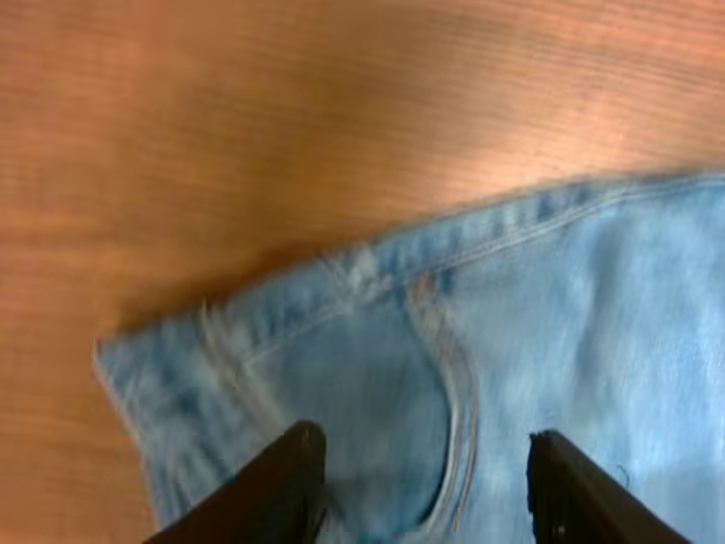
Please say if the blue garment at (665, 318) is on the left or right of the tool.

right

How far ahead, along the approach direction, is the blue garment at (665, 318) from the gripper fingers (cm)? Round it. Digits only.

8

